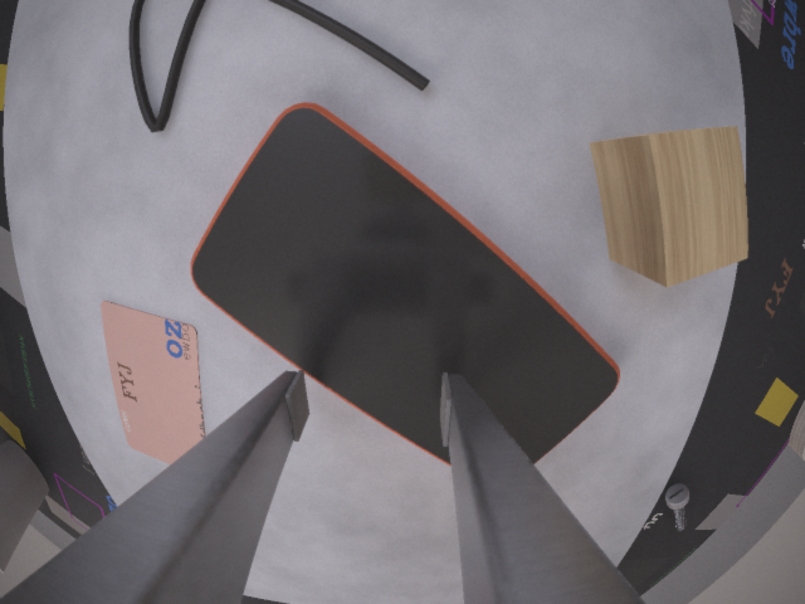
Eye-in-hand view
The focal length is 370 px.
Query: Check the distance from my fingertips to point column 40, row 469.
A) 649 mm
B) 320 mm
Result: B
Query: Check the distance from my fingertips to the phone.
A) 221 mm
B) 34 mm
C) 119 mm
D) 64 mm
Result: B
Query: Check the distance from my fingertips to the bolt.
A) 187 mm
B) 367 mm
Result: A
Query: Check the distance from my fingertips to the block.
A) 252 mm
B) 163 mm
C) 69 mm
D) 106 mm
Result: D
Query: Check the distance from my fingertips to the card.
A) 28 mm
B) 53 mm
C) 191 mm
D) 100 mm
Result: D
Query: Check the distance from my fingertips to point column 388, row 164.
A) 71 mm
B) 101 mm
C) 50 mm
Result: A
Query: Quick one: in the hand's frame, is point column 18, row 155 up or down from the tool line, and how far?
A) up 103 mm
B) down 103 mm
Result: A
